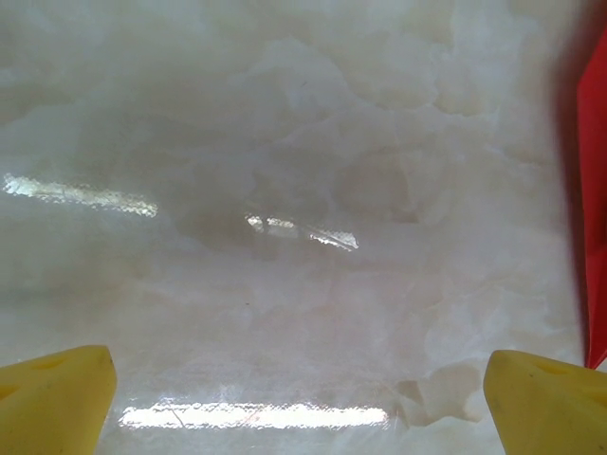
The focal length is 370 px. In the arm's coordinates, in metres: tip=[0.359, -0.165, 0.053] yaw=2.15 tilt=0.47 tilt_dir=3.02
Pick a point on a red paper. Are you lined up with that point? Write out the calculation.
Red paper: at (589, 171)
Where the gripper would land: (265, 317)
Error right in the image ≈ 0.135 m
Error up in the image ≈ 0.054 m
Image right, in the arm's axes = (cos(yaw), sin(yaw)) = (cos(2.15), sin(2.15)) = (-0.547, 0.837)
Image up, in the arm's axes = (-sin(yaw), cos(yaw)) = (-0.837, -0.547)
Move = error right × image right + error up × image up = 0.135 × (-0.547, 0.837) + 0.054 × (-0.837, -0.547) = (-0.119, 0.083) m
New position = tip + move = (0.359, -0.165) + (-0.119, 0.083) = (0.240, -0.082) m
Length of the move = √((-0.119)² + 0.083²) = 0.145 m
Lined up (within 0.02 m)? 0.145 ≥ 0.02, so no
